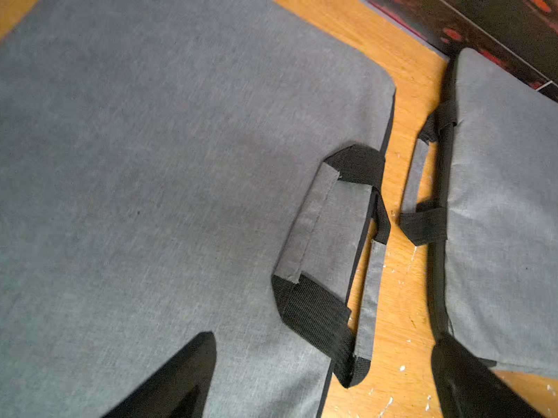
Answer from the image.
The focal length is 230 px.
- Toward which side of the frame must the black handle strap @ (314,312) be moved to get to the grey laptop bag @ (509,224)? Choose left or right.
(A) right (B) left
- (A)
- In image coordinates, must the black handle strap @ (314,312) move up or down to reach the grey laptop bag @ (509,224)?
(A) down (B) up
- (B)
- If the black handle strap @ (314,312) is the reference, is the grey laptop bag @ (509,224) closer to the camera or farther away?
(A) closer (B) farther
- (B)
